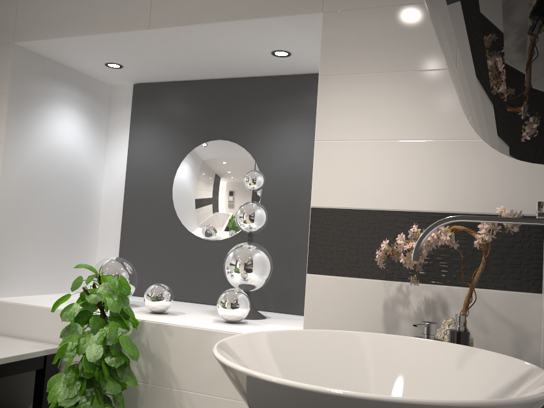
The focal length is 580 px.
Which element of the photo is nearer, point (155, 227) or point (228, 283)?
point (228, 283)

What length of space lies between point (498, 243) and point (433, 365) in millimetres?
1106

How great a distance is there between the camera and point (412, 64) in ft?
7.59

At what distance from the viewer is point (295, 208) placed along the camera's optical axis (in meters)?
3.33

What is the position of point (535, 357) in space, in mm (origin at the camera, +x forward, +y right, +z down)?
(2050, 935, 543)

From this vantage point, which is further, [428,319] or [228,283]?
[228,283]

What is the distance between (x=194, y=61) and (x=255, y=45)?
49 cm

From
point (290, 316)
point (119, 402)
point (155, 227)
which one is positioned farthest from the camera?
point (155, 227)

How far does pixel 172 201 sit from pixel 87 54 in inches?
39.5

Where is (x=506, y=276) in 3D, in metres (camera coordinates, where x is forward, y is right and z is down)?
(2.11, 0.86, 0.26)

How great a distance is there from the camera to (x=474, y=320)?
2.14 meters

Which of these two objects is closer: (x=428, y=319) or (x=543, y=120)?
(x=543, y=120)

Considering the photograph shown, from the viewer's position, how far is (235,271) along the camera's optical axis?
2.96 metres

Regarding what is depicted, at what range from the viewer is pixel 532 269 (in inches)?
81.8

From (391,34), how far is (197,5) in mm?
951

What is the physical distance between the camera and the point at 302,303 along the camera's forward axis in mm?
3262

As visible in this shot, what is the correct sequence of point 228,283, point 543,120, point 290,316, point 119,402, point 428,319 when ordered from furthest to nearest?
point 228,283
point 290,316
point 119,402
point 428,319
point 543,120

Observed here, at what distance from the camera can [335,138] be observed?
2411mm

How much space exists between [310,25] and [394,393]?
191 cm

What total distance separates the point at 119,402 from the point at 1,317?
964 mm

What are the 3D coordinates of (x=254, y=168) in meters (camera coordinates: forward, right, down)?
(3.11, -0.09, -0.19)

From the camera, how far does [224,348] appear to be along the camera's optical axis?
1.02 metres

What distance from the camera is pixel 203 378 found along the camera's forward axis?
2549mm
